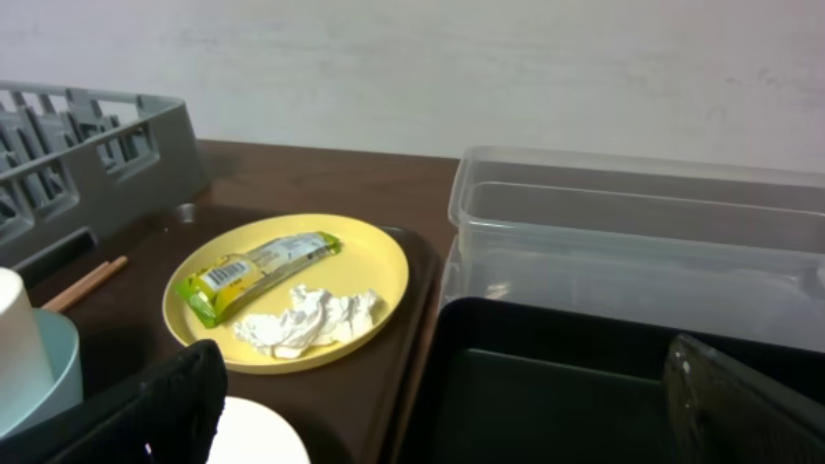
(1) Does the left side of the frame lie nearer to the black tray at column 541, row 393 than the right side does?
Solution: No.
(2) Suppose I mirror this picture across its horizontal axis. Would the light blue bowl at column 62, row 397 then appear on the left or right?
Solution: Left.
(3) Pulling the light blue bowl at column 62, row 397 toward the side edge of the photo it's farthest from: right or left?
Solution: Right.
